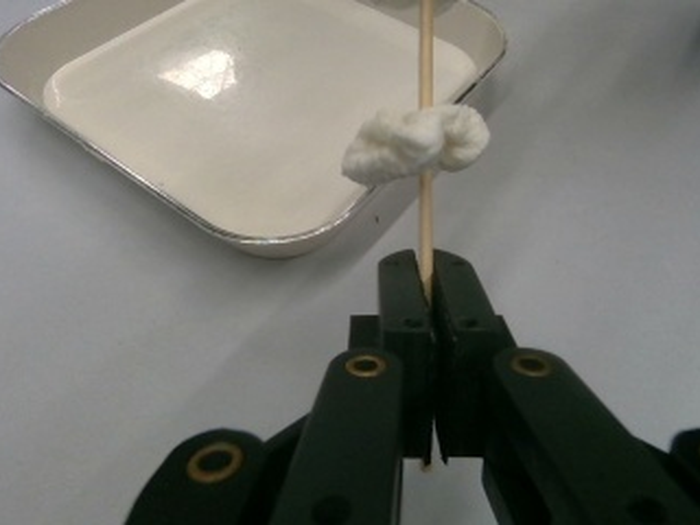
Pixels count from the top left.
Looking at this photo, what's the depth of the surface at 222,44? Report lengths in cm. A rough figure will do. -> 20
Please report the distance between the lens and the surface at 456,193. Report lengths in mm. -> 165
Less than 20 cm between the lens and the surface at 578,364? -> Yes.
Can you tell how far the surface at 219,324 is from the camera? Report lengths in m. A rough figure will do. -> 0.14
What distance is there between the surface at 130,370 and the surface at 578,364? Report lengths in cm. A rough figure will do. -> 12
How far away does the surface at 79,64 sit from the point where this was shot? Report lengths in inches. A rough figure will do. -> 8
